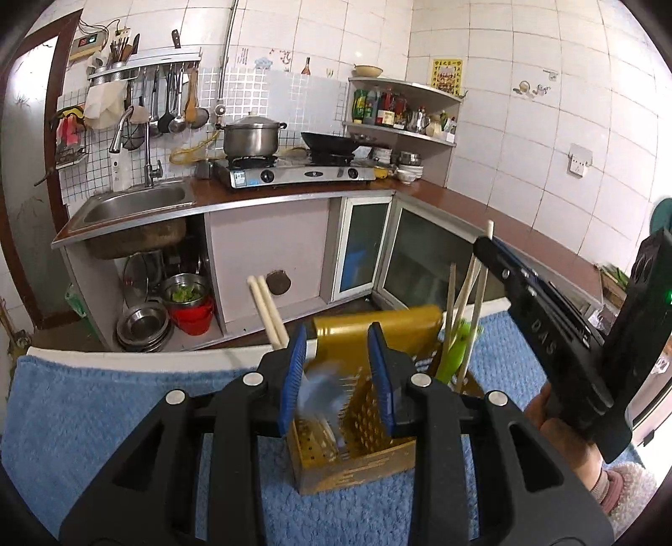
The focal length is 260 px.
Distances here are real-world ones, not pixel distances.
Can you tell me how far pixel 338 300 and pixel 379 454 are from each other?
4.374ft

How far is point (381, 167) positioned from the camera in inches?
54.26

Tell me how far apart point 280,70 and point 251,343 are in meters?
1.467

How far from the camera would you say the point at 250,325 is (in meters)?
1.187

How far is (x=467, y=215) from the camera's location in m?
1.080

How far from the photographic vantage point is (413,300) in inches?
54.14

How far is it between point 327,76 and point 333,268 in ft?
3.911

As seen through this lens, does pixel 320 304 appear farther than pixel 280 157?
Yes

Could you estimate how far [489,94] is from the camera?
1.128 m

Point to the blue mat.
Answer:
[105,412]

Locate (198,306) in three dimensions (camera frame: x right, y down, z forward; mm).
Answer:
(-592, 166, 1001)

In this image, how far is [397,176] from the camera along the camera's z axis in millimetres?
1508

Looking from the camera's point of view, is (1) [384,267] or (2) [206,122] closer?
(2) [206,122]

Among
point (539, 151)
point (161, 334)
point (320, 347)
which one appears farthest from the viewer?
point (539, 151)

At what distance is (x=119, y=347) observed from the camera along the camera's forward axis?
80.6cm

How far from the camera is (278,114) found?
4.188 ft

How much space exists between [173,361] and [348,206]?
99.3 cm

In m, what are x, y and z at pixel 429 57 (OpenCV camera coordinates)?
(0.689, -1.549, 1.343)

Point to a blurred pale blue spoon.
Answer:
[317,392]

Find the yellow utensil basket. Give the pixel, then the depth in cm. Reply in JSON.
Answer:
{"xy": [357, 462], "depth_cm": 12.7}
